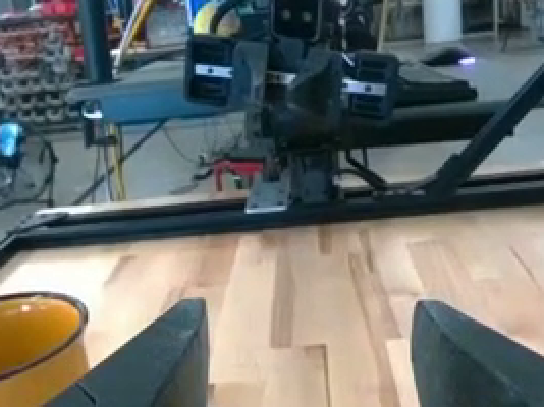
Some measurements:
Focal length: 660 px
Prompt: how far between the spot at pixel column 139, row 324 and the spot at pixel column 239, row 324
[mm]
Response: roughly 70 millimetres

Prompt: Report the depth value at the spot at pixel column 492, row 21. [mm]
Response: roughly 3471 millimetres

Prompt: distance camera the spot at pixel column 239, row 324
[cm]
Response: roughly 42.6 centimetres

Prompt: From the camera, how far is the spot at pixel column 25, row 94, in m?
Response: roughly 3.546 metres

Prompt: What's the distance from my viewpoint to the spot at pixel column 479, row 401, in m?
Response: roughly 0.081 metres

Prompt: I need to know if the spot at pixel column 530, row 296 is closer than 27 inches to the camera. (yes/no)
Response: yes

